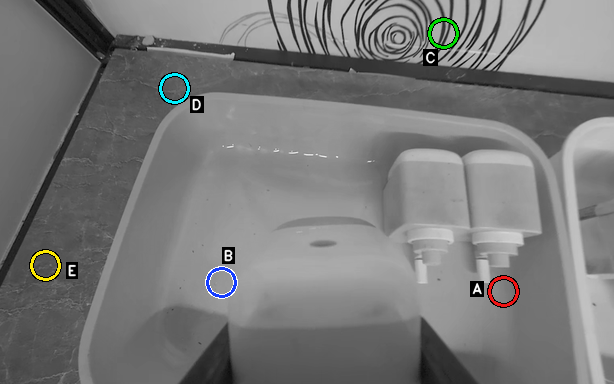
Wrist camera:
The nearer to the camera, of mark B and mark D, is mark B.
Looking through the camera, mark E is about 307 mm away.
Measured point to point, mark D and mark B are 241 mm apart.
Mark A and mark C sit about 283 mm from each other.
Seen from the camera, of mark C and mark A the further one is mark C.
